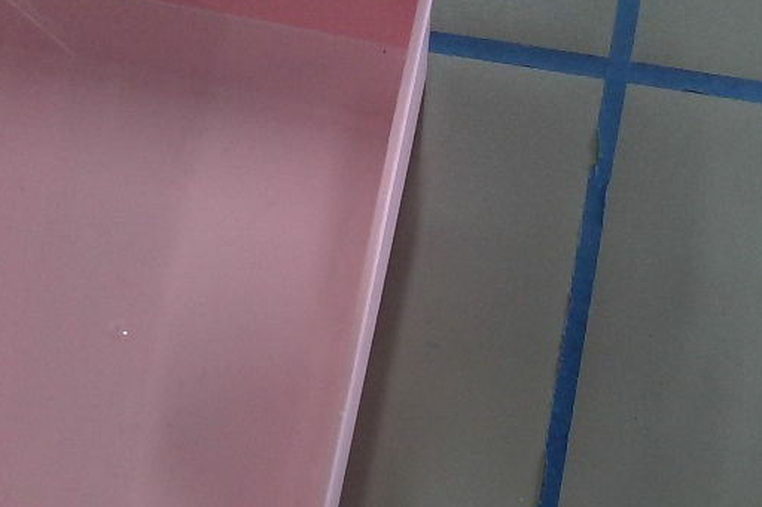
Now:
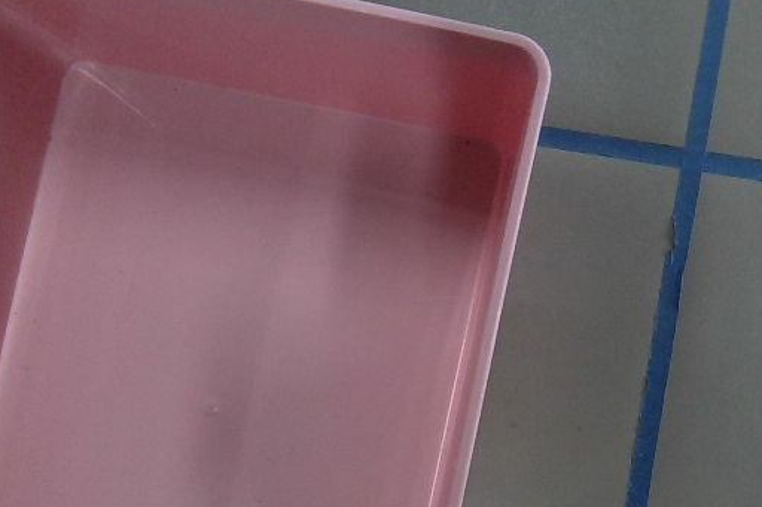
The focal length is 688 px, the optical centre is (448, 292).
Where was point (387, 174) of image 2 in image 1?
[301, 86]
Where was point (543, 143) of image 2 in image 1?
[463, 53]
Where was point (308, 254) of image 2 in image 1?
[219, 171]
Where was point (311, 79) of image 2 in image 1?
out of view
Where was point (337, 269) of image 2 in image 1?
[249, 186]
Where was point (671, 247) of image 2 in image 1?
[596, 161]
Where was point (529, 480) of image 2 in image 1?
[450, 402]
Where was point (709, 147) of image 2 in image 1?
[634, 58]
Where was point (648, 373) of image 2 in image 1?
[571, 291]
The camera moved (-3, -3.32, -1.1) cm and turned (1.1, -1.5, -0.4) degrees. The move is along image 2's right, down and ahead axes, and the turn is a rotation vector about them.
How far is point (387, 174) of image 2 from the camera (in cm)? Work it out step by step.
Same point in image 1: (301, 86)
Lens distortion: small
Corrected for the turn = (301, 86) rotated by (-1.1, 1.5, 0.4) degrees = (322, 100)
Parallax in y = 100 - 174 = -74 px
Pixels from centre = 100 - 292 = -192 px
Depth = (focal length × move down - pixels from centre × move ahead) / parallax = (688 × (-3.32) - (-192) × (-1.1)) / (-74) = (-2284.16 - 211.2) / (-74) = -2495.36 / (-74) = 33.7 cm
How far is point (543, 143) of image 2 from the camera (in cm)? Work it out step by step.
Same point in image 1: (463, 53)
Lens distortion: small
Corrected for the turn = (463, 53) rotated by (-1.1, 1.5, 0.4) degrees = (482, 68)
Parallax in y = 68 - 143 = -75 px
Pixels from centre = 68 - 292 = -224 px
Depth = (focal length × move down - pixels from centre × move ahead) / parallax = (688 × (-3.32) - (-224) × (-1.1)) / (-75) = (-2284.16 - 246.4) / (-75) = -2530.56 / (-75) = 33.7 cm
